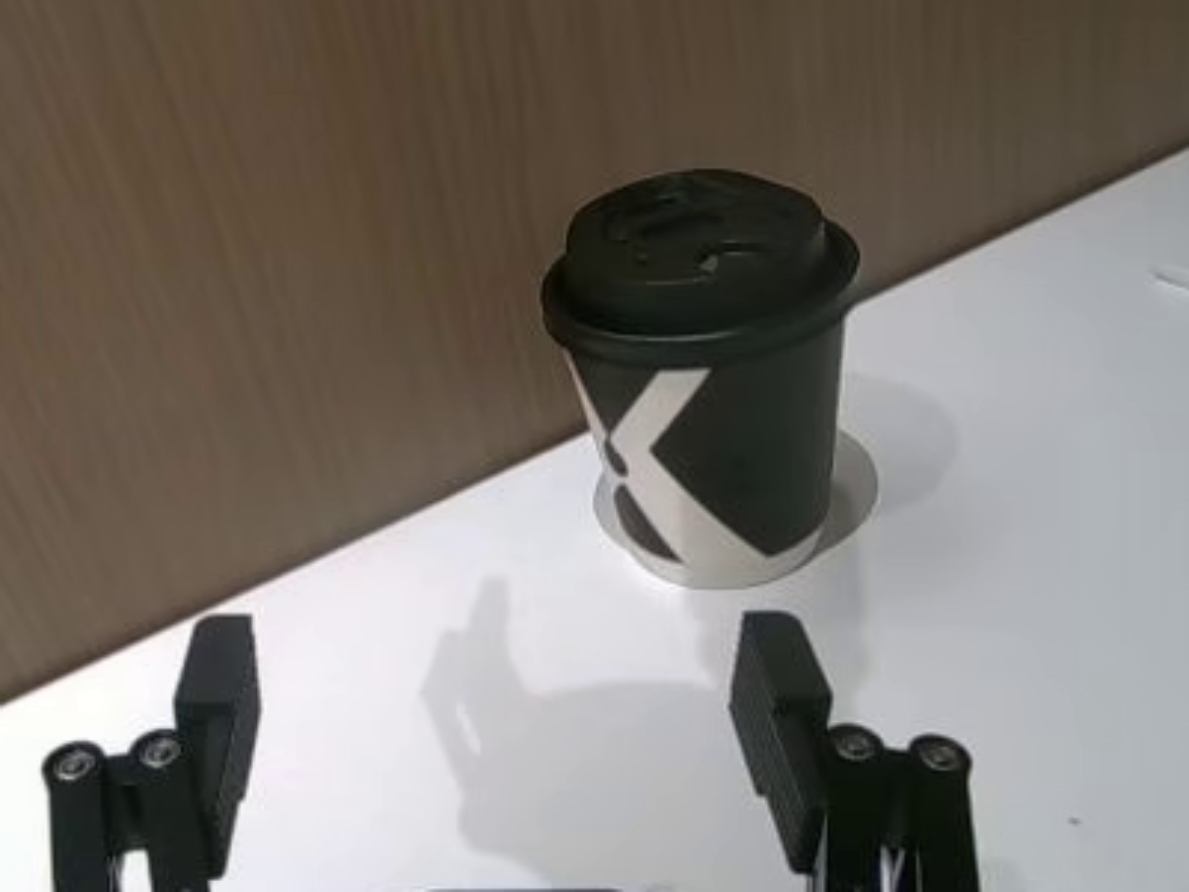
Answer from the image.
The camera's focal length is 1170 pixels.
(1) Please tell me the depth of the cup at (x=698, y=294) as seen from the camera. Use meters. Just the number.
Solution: 0.296
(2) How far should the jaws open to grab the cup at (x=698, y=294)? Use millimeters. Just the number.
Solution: 74
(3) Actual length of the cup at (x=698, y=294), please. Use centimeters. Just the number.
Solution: 12.3
